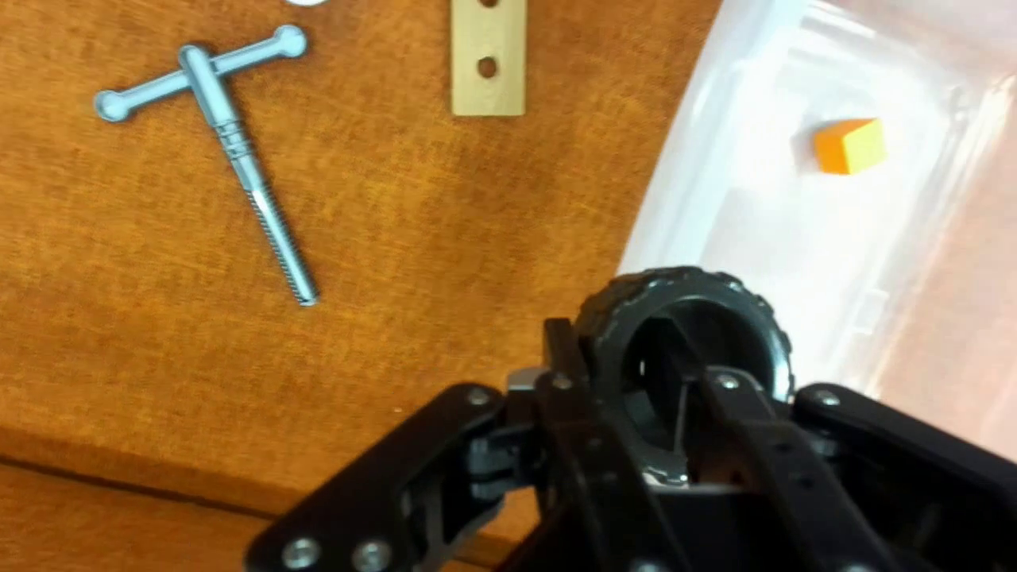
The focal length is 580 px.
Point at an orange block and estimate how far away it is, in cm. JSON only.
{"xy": [848, 147], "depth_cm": 32.8}
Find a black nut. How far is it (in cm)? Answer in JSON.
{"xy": [722, 332], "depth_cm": 16.8}
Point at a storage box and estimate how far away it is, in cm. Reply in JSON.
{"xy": [719, 151], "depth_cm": 35.2}
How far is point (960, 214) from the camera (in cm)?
37.5
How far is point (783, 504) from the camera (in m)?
0.084
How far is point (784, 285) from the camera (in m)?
0.381
